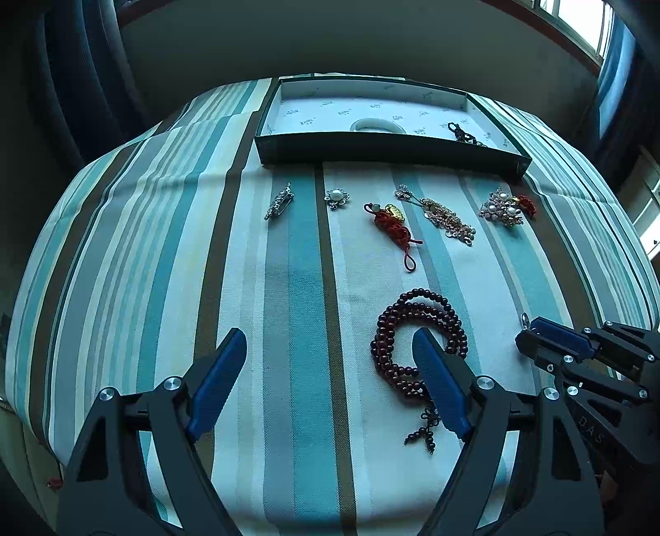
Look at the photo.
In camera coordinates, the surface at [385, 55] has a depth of 0.596 metres.
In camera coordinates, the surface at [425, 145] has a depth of 0.231 metres.
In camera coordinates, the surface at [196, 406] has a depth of 0.065 metres.
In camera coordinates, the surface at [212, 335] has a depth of 0.158 metres.
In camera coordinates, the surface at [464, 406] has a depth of 0.065 metres.
